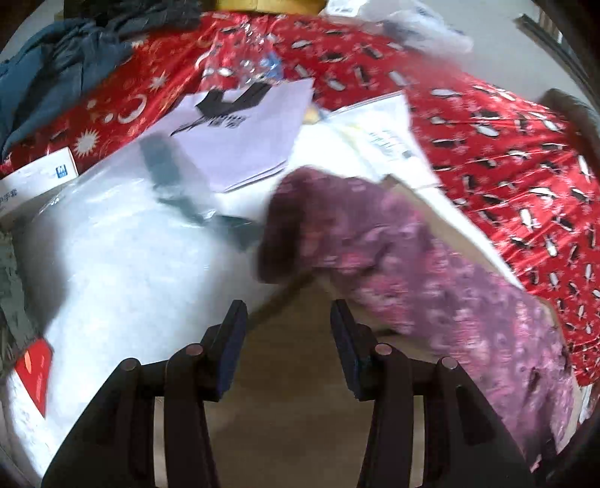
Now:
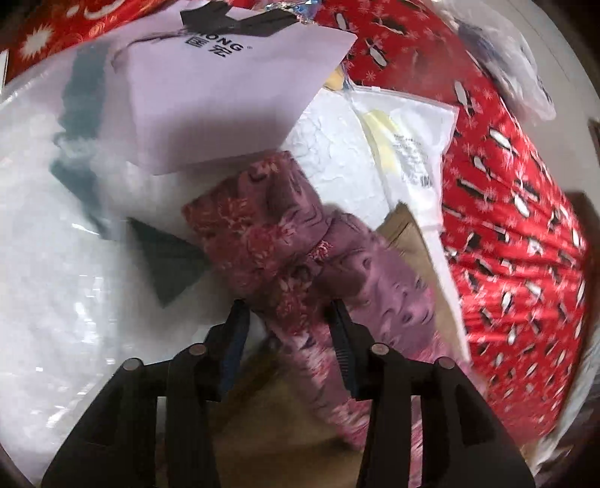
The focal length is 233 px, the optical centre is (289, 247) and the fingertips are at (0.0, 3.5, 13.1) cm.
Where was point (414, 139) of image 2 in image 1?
[385, 130]
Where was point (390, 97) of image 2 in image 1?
[355, 109]
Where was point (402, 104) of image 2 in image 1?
[365, 110]
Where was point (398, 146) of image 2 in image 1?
[375, 140]
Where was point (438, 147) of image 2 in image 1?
[403, 126]
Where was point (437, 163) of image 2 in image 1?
[409, 138]
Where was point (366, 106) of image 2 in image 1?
[342, 123]
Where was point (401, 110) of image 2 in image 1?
[366, 114]
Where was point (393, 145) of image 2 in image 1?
[371, 141]
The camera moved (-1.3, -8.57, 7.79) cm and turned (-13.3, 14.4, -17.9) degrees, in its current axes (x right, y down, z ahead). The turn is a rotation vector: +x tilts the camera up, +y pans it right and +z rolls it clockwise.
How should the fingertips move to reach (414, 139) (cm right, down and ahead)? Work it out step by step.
Same point in image 1: (385, 130)
Lens distortion: large, but it has little effect on this depth
Without the rotation = (385, 130) rotated by (13.3, -14.4, 17.9) degrees = (371, 98)
Parallax in x = 371 - 414 = -43 px
Pixels from centre = 371 - 289 = 82 px
Depth = (focal length * move right - pixels from centre * move ahead) / parallax = (233 * (-1.3) - 82 * 7.79) / (-43) = (-302.9 - 638.78) / (-43) = -941.68 / (-43) = 21.9 cm
Right of the camera ~ 14.5 cm
Down from the camera ~ -12.4 cm
Offset = (right, down, depth) - fingertips = (14.5, -12.4, 21.9) - (0.0, 3.5, 13.1) = (14.5, -15.9, 8.8) cm
Would closing now pinch that exact spot? no
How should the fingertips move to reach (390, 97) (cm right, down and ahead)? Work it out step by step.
Same point in image 1: (355, 109)
Lens distortion: large, but it has little effect on this depth
Without the rotation = (355, 109) rotated by (13.3, -14.4, 17.9) degrees = (353, 60)
Parallax in x = 353 - 390 = -37 px
Pixels from centre = 353 - 289 = 64 px
Depth = (focal length * move right - pixels from centre * move ahead) / parallax = (233 * (-1.3) - 64 * 7.79) / (-37) = (-302.9 - 498.56) / (-37) = -801.46 / (-37) = 21.7 cm
Right of the camera ~ 12.1 cm
Down from the camera ~ -17.9 cm
Offset = (right, down, depth) - fingertips = (12.1, -17.9, 21.7) - (0.0, 3.5, 13.1) = (12.1, -21.4, 8.6) cm
Would closing now pinch that exact spot? no
